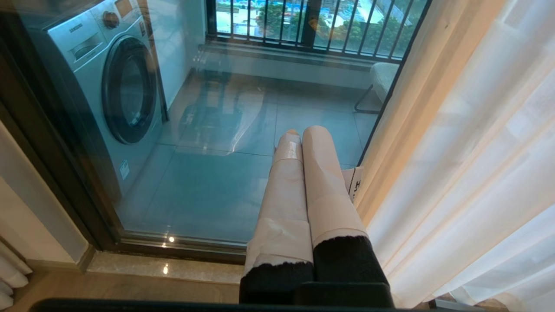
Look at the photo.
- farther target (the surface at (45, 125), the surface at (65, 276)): the surface at (65, 276)
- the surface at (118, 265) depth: 1131 millimetres
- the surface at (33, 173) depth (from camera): 795 millimetres
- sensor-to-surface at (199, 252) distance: 1138 millimetres
